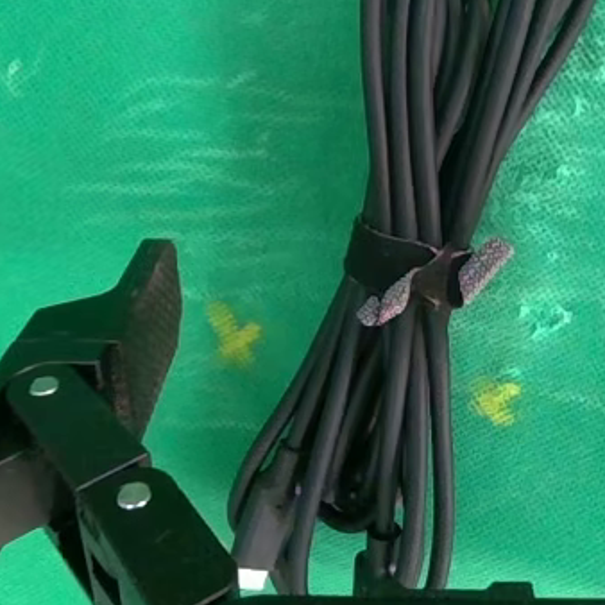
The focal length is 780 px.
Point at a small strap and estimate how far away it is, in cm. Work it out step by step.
Position in the image: (403, 269)
Edges: (345, 268), (481, 290)
Apparent size = √((481 − 345)² + (290 − 268)²) = 138 px
True size ≈ 2.7 cm
Distance from the camera = focal length × true size ÷ apparent size = 780 × 2.7 ÷ 138 = 15.3 cm
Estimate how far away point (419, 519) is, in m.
0.17
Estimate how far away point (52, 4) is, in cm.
16.4
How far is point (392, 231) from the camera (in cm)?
15.4
